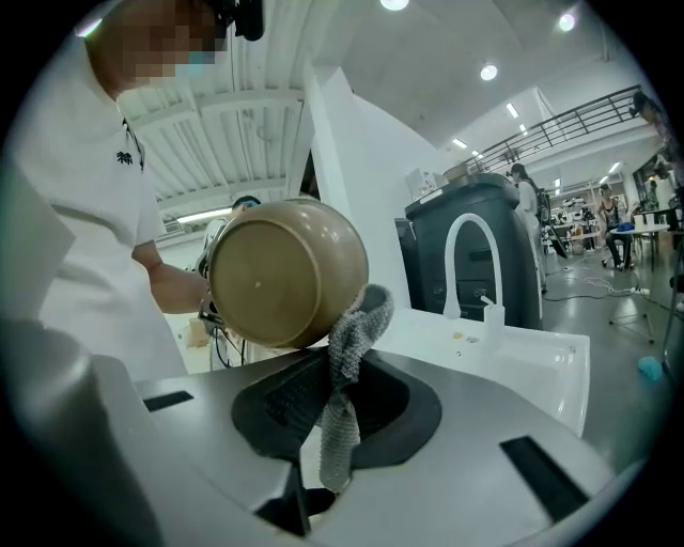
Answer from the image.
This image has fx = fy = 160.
the depth at pixel (416, 311)? Measure in centimeters. A rough figure will do. 71 cm
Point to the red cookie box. not in view
How far is the grey knitted cloth from where the picture was taken? Measure in centimeters. A rough figure will do. 9 cm
Does pixel (439, 181) appear deeper in the image than pixel (446, 161)? (Y/N) N
What's the camera depth reading for the bowl? Measure in centimeters. A rough figure will do. 7 cm
